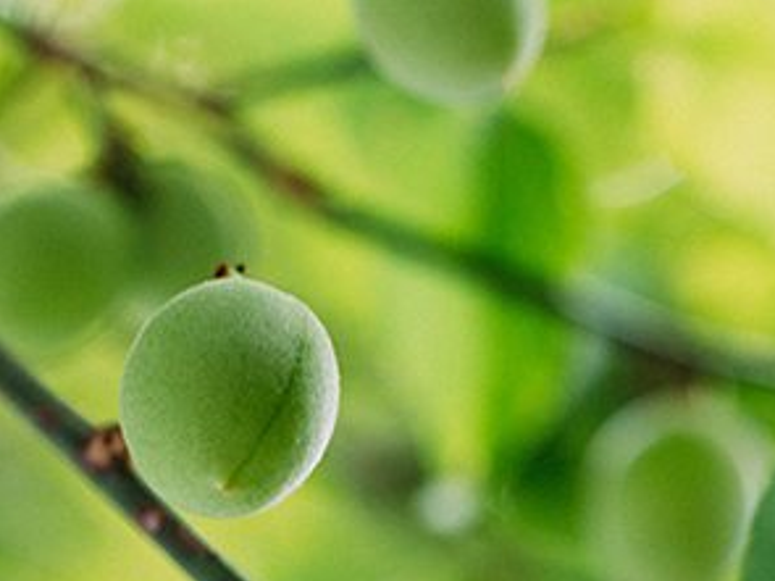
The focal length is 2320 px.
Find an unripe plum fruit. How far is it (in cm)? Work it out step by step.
Position in the image: (229, 398)
Opposite edges: (195, 513), (264, 285)
Span in pixels = √((264 − 195)² + (513 − 285)²) = 238 px
Actual span ≈ 2.9 cm
Depth = focal length × actual span ÷ span in pixels = 2320 × 2.9 ÷ 238 = 28.3 cm
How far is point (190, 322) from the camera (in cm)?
28.1
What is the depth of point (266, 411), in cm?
27.9
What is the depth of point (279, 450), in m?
0.282
